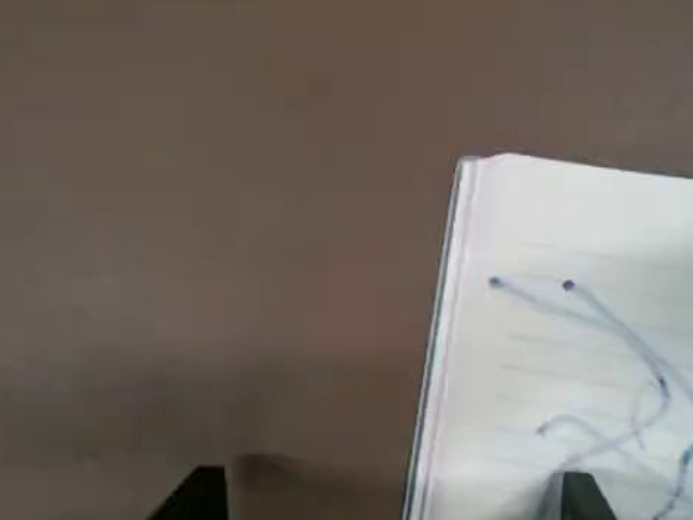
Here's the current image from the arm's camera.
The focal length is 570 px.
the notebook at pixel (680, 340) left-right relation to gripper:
right
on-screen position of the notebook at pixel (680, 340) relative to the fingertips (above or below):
above
